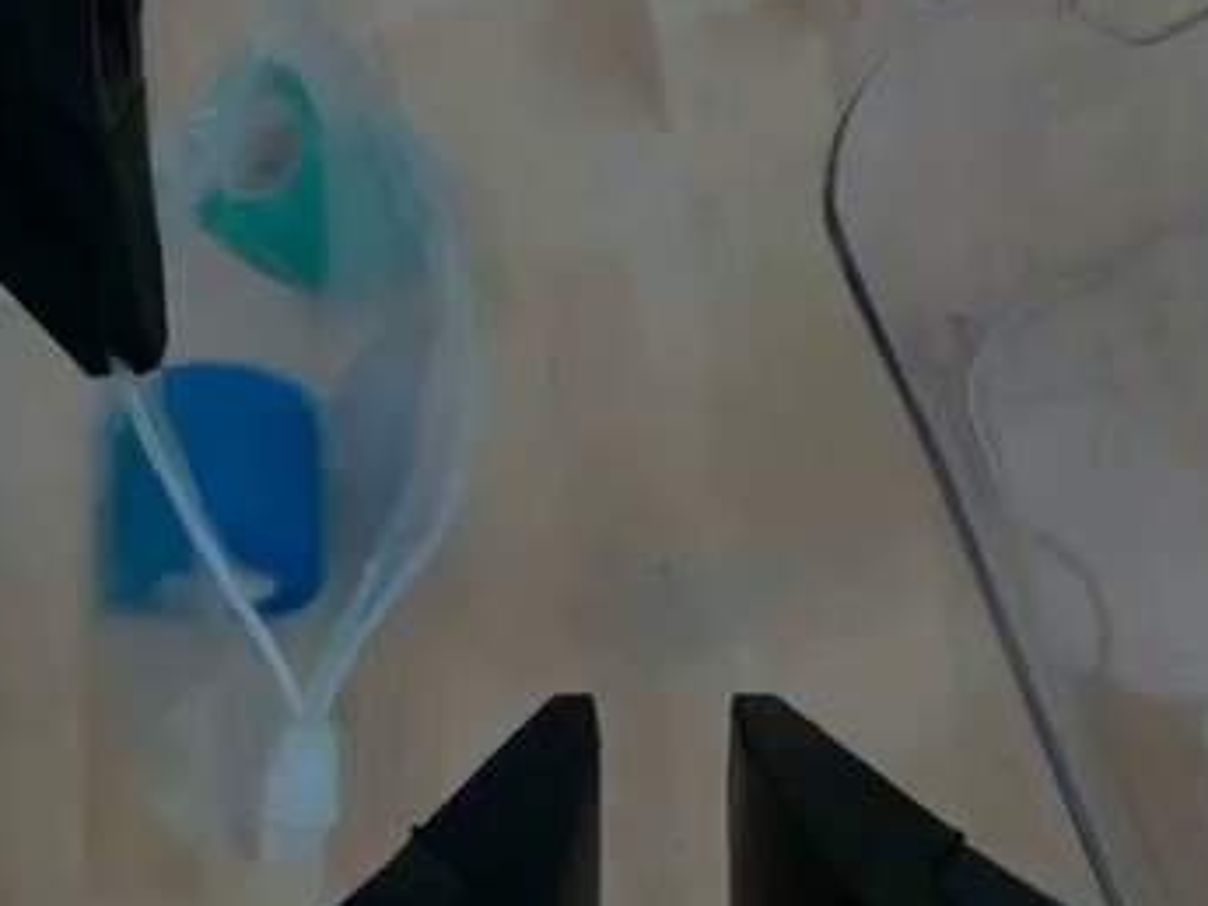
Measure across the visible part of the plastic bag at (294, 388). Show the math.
Actual size ≈ 23.8 cm
Opposite edges: (211, 828), (357, 59)
Size in pixels = √((357 − 211)² + (828 − 59)²) = 783 px
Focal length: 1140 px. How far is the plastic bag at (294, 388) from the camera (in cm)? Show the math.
Distance = focal length × actual size ÷ size in pixels = 1140 × 23.8 ÷ 783 = 34.7 cm
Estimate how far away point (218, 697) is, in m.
0.332
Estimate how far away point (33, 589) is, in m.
0.369
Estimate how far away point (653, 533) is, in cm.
28.6
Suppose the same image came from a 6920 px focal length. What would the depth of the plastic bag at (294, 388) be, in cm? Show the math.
Distance = focal length × actual size ÷ size in pixels = 6920 × 23.8 ÷ 783 = 210.3 cm
